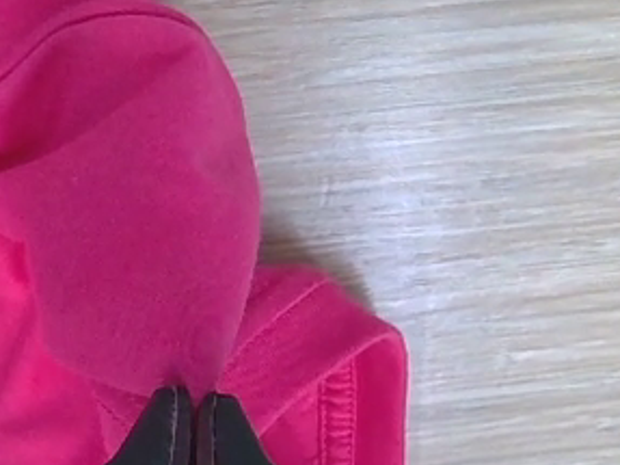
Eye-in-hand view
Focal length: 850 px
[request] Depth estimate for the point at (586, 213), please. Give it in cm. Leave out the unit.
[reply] 25.4
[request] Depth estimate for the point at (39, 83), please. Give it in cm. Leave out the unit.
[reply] 19.5
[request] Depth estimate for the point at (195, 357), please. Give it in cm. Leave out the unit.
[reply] 16.0
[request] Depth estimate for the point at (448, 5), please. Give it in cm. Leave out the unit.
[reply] 23.0
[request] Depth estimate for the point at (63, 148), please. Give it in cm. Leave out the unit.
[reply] 19.4
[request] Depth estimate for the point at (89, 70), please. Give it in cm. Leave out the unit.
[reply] 19.7
